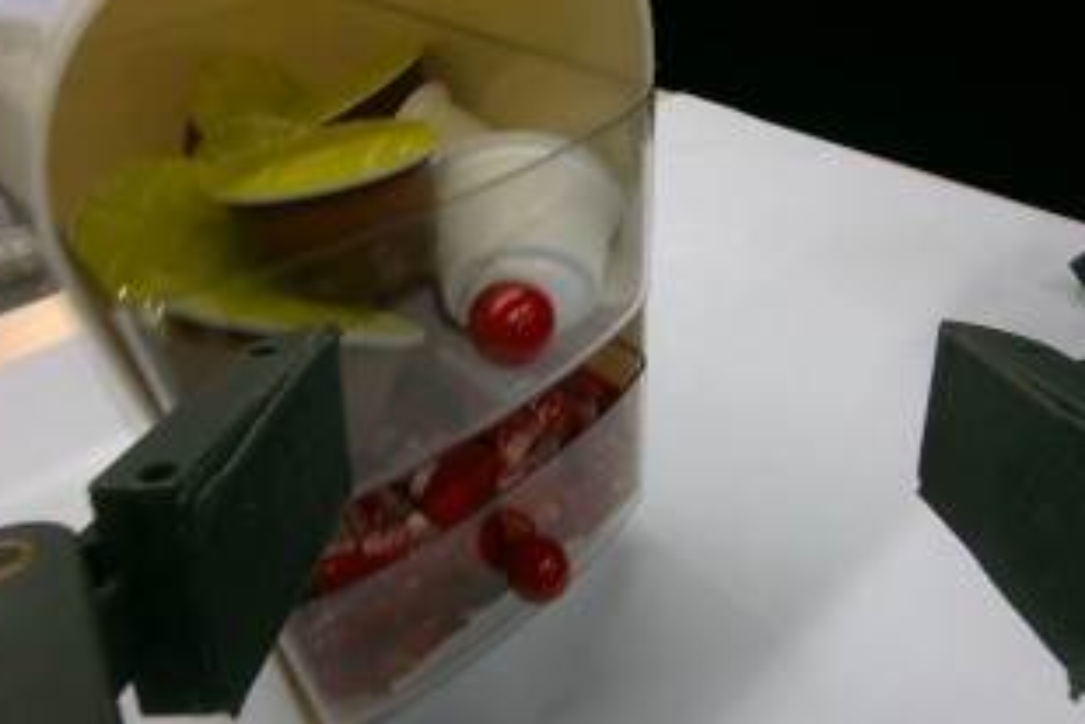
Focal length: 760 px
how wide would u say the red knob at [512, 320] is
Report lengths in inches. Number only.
0.6
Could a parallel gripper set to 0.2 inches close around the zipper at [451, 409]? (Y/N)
not in view
